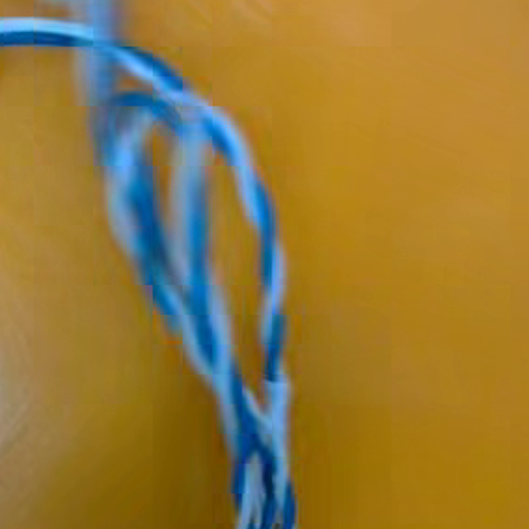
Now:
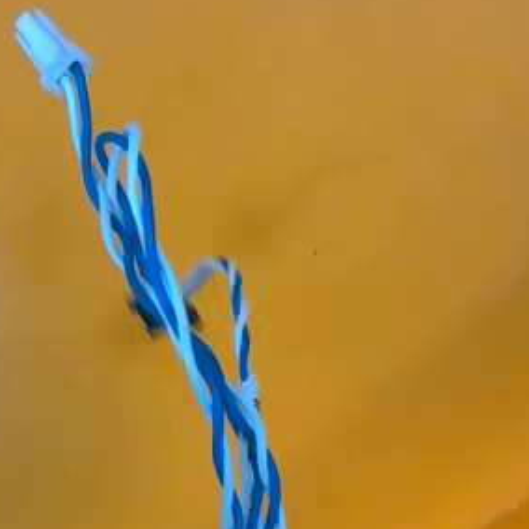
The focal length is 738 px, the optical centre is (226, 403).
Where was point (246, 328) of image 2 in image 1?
moved
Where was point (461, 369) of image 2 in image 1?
out of view
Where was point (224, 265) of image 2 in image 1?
moved
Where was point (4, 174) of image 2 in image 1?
out of view
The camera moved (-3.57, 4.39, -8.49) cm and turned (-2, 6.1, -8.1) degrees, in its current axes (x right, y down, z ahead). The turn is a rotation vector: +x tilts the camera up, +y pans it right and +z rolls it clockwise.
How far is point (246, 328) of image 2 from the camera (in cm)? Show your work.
In image 1: it moved, so can't triangulate
Depth: about 17.4 cm
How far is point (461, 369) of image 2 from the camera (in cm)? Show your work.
In image 1: out of view, so can't triangulate
Depth: about 18.1 cm
